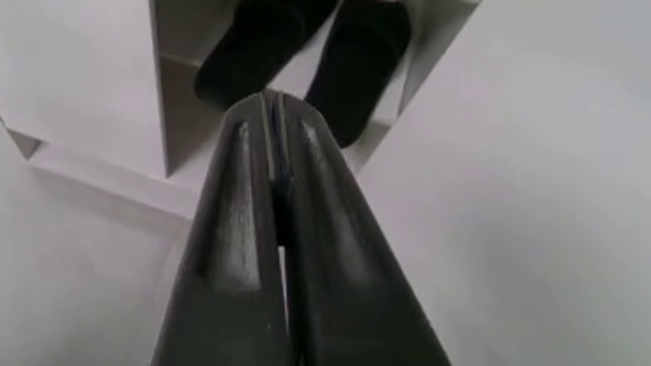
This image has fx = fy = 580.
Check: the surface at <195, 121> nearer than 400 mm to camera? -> No
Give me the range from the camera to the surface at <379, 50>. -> About 66.2 cm.
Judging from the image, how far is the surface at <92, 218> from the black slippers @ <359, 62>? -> I get 58.0 cm.
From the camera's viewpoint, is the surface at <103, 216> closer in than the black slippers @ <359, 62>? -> No
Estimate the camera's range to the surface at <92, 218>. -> Roughly 97.2 cm from the viewpoint.
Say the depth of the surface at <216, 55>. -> Approximately 68.5 cm.
